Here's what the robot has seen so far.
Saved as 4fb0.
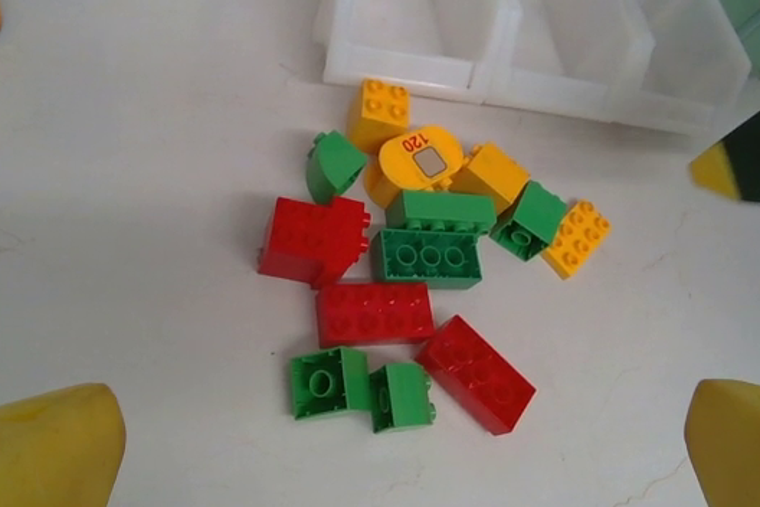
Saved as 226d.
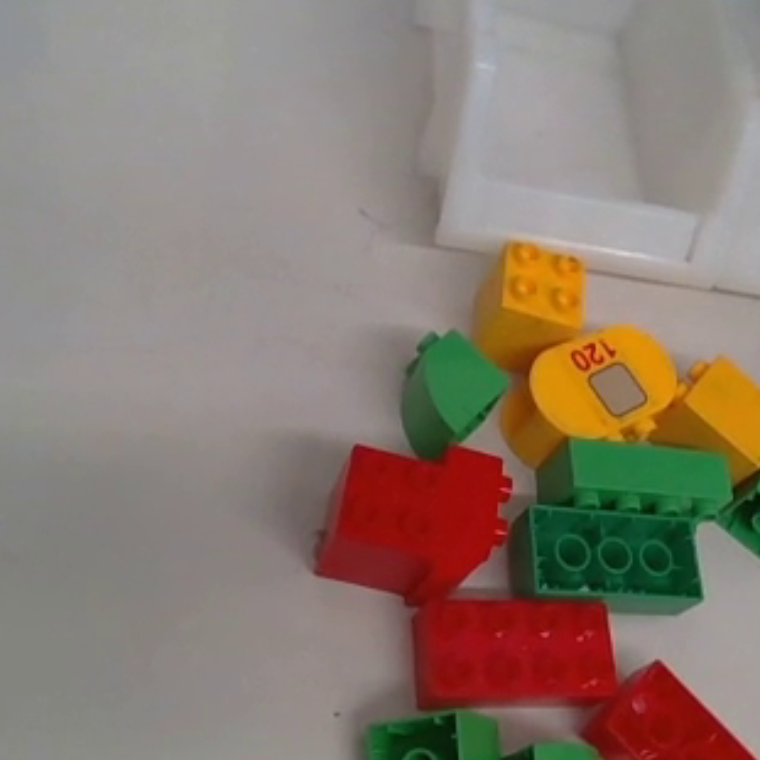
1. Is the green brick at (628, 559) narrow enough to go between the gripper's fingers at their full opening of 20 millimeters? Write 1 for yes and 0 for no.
0
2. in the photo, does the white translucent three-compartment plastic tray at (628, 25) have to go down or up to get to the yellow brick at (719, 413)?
down
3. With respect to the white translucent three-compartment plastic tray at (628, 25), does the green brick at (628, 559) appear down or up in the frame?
down
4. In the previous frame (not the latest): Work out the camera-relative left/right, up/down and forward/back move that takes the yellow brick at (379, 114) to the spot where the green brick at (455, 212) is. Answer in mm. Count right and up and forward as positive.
[48, -62, -5]
